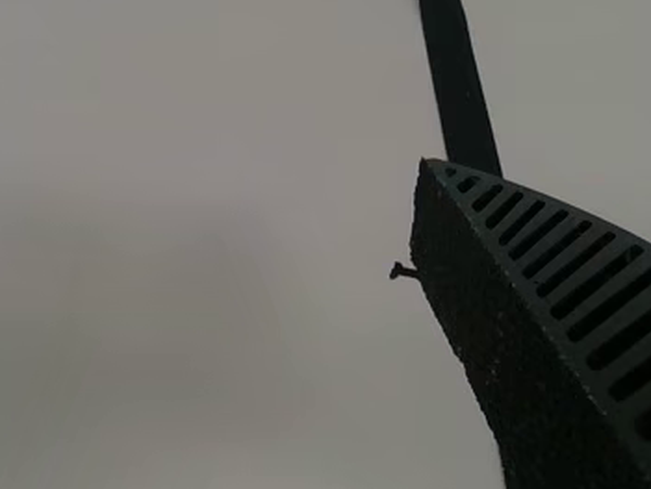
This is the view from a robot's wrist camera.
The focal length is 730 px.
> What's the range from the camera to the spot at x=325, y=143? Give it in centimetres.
That's 35.3 centimetres.
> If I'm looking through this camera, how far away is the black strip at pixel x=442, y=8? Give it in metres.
Depth: 0.417 metres.
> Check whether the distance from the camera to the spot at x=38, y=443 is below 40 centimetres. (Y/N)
Y
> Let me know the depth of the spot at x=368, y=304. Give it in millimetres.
308 millimetres or so.
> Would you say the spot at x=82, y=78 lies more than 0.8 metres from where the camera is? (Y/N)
N
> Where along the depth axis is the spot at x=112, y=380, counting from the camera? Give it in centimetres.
It's roughly 27.6 centimetres from the lens.
